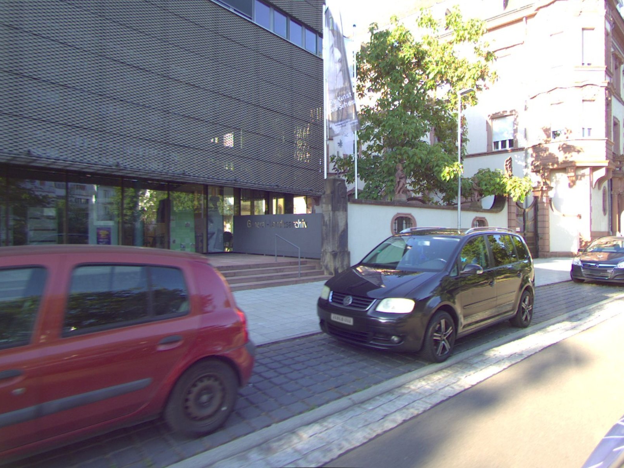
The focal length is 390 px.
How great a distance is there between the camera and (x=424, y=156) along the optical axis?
1492cm

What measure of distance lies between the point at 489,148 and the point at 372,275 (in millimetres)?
24464

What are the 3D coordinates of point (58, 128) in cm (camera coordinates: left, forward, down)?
(704, 1083, -282)

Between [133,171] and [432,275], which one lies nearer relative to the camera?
[432,275]

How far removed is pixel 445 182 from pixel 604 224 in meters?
13.7

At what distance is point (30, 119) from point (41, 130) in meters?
0.34

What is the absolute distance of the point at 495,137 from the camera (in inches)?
1023

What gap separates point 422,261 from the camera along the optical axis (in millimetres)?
5559

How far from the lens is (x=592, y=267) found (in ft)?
37.9

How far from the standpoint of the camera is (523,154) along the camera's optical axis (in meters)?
24.7

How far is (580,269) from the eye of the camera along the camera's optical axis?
1197 centimetres

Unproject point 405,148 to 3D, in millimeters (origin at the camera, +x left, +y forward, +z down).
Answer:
(-3712, 15251, -3265)

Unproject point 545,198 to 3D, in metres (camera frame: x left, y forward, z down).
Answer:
(-13.34, 21.94, -1.96)

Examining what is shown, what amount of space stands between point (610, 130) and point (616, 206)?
5.33 metres

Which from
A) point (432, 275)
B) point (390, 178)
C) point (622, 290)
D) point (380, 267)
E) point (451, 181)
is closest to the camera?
point (432, 275)

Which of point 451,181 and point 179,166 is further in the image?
point 451,181

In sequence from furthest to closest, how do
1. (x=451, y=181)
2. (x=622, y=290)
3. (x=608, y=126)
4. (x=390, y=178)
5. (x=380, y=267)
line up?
(x=608, y=126) > (x=451, y=181) > (x=390, y=178) > (x=622, y=290) > (x=380, y=267)

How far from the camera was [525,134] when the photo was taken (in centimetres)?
2458

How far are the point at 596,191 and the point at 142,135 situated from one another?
24.8 meters

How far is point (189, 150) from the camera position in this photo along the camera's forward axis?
13802 millimetres

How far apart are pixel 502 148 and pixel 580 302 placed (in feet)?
64.0

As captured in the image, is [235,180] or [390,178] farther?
[390,178]

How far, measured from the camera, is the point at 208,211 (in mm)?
15938
